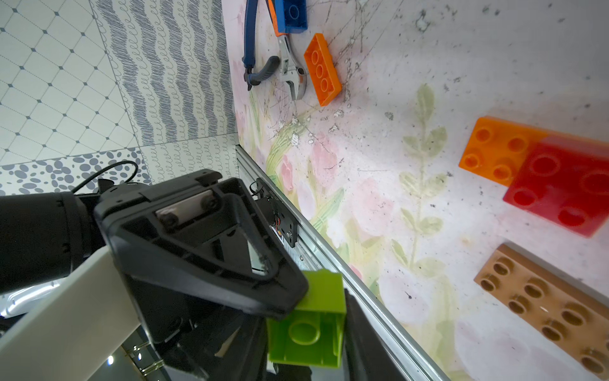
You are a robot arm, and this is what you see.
Your fingertips get to the small green lego brick @ (306, 329) if you move the hand 0.2 centimeters right, 0.1 centimeters down and 0.8 centimeters back.
